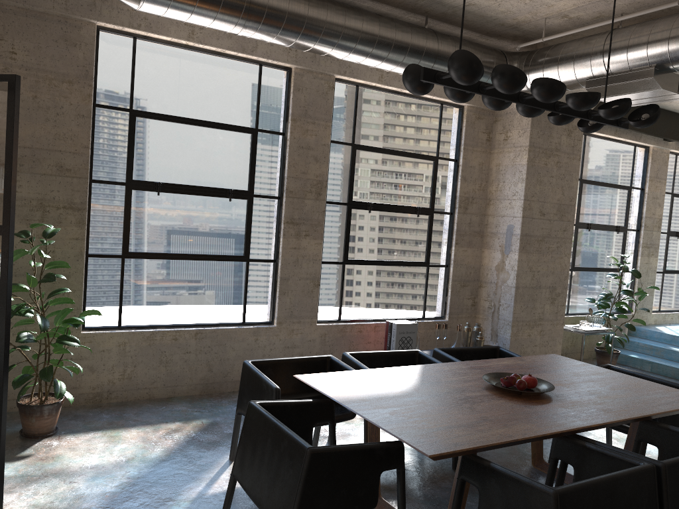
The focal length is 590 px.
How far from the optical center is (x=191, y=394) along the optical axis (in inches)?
214

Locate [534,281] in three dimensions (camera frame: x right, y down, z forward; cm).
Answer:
(228, 31, 686)

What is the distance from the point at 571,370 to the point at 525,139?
322 cm

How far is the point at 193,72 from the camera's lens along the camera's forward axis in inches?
207

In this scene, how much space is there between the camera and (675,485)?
2.70m

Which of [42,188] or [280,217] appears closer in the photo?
[42,188]

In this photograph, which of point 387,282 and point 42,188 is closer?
point 42,188

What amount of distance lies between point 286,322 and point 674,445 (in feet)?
11.7

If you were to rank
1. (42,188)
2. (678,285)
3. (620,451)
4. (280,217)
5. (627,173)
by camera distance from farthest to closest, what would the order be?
1. (678,285)
2. (627,173)
3. (280,217)
4. (42,188)
5. (620,451)

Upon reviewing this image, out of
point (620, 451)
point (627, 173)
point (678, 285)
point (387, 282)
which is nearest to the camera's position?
point (620, 451)

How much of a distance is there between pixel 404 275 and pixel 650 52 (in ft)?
10.5

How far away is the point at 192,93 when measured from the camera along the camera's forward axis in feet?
17.3

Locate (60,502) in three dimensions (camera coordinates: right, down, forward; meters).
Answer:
(-1.59, 1.42, 3.35)

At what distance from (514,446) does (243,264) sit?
291cm

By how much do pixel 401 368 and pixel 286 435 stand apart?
4.70 ft

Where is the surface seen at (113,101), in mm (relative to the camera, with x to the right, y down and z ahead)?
(-1899, -1287, 4931)

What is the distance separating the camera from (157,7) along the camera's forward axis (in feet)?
14.4

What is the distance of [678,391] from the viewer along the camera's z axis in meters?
3.93

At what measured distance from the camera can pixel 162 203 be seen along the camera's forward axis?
5218 millimetres

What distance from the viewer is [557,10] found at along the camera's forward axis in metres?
5.41

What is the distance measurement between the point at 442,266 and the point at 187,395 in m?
3.25

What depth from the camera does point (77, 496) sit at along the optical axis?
344cm
